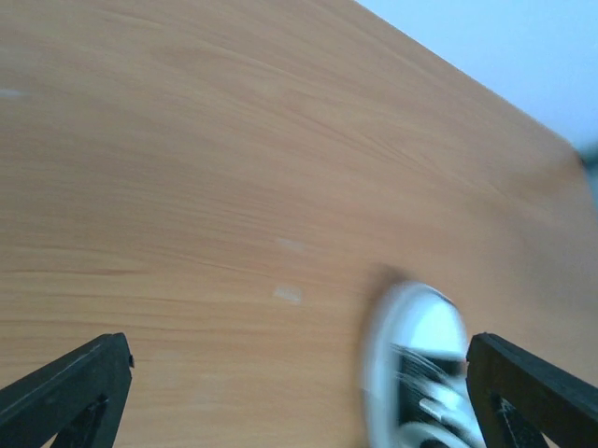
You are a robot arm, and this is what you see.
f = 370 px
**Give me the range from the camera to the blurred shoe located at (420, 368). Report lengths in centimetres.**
about 26.6 cm

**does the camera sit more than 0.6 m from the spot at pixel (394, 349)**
nope

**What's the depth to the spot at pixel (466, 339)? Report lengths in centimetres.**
about 36.1 cm

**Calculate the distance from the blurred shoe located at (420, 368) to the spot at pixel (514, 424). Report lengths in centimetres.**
about 20.0 cm

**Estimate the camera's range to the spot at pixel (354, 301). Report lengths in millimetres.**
about 301 mm

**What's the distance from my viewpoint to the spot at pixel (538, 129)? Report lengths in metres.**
about 0.655 m

